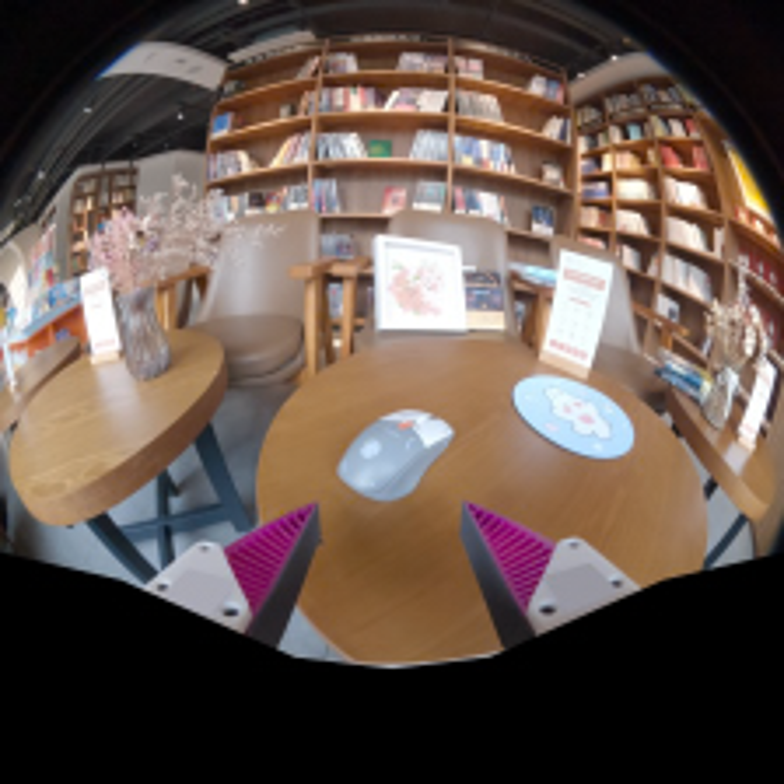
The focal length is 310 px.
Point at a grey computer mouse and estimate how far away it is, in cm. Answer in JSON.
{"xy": [393, 453], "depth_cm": 25.4}
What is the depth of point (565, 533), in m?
0.212
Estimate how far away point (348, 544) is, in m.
0.208
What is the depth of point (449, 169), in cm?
146.6
